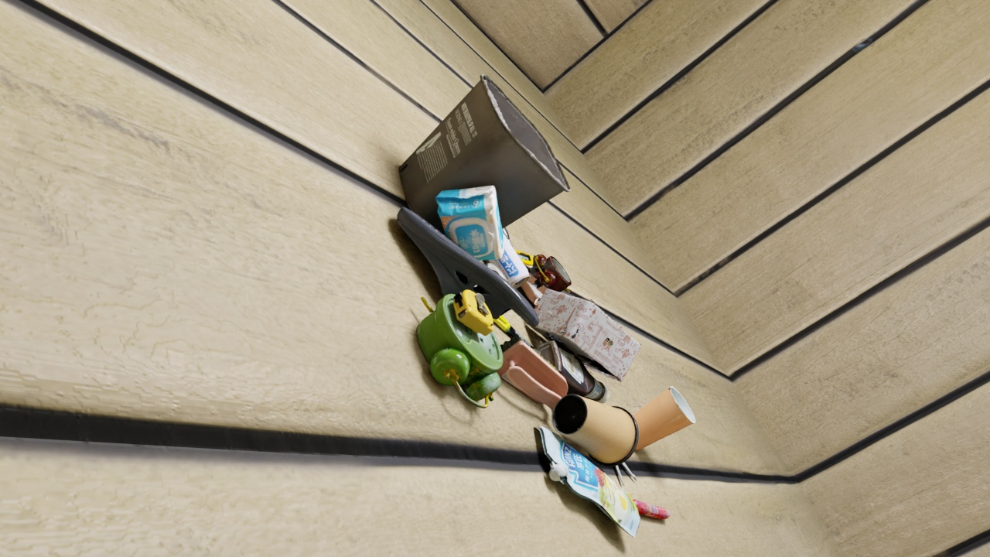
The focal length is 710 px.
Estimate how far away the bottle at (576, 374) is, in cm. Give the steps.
Opposite edges: (545, 341), (604, 401)
Physical size parallel to the image plane ≈ 14.6 cm
Size in pixels = sqrt((604 - 545)^2 + (401 - 341)^2) = 84 px
Distance from the camera = focal length * physical size / size in pixels = 710 * 14.6 / 84 = 123.4 cm
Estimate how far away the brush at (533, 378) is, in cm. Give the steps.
Opposite edges: (505, 343), (565, 395)
Physical size parallel to the image plane ≈ 11.7 cm
Size in pixels = sqrt((565 - 505)^2 + (395 - 343)^2) = 79 px
Distance from the camera = focal length * physical size / size in pixels = 710 * 11.7 / 79 = 105.2 cm
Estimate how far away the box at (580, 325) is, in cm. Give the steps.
Opposite edges: (521, 288), (633, 361)
Physical size parallel to the image plane ≈ 24.9 cm
Size in pixels = sqrt((633 - 521)^2 + (361 - 288)^2) = 134 px
Distance from the camera = focal length * physical size / size in pixels = 710 * 24.9 / 134 = 131.9 cm
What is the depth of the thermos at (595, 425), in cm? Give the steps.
Opposite edges: (552, 417), (638, 441)
Physical size parallel to the image plane ≈ 13.2 cm
Size in pixels = sqrt((638 - 552)^2 + (441 - 417)^2) = 89 px
Distance from the camera = focal length * physical size / size in pixels = 710 * 13.2 / 89 = 105.3 cm
